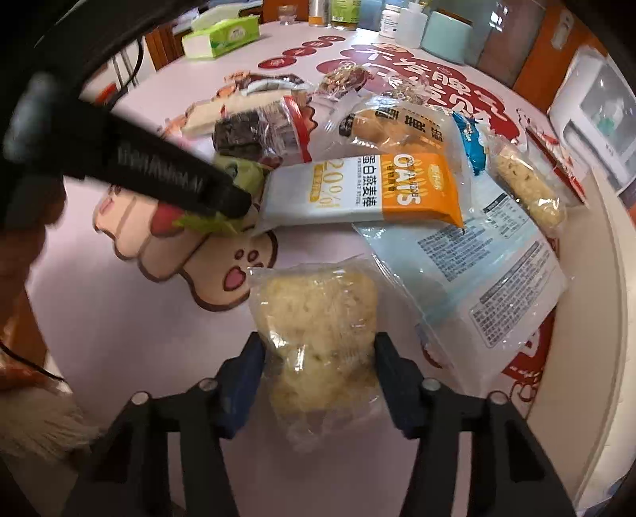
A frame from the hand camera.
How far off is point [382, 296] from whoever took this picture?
It's about 141 mm away.
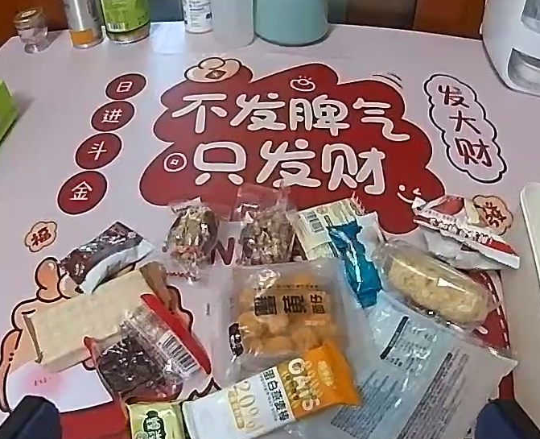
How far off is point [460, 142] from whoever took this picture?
It's about 555 mm away.
